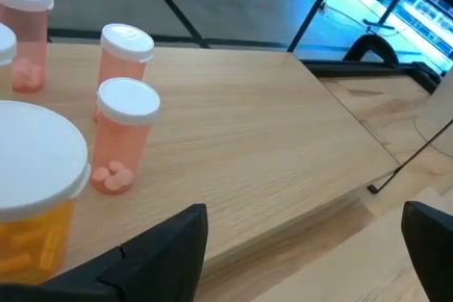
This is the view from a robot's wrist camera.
Which of the pink-filled bottle at (x=128, y=99) or the white-capped orange bottle at (x=13, y=155) could be slid right, as the camera sees it, without getting any closer to the other?

The pink-filled bottle.

In this photo, which edge of the pink-filled bottle at (x=128, y=99) faces toward the white-capped orange bottle at (x=13, y=155): right or left?

Left.

Using the usual image convention with the origin at the top-left corner, which has a smaller row index: the pink-filled bottle at (x=128, y=99) or the white-capped orange bottle at (x=13, y=155)?

The pink-filled bottle.

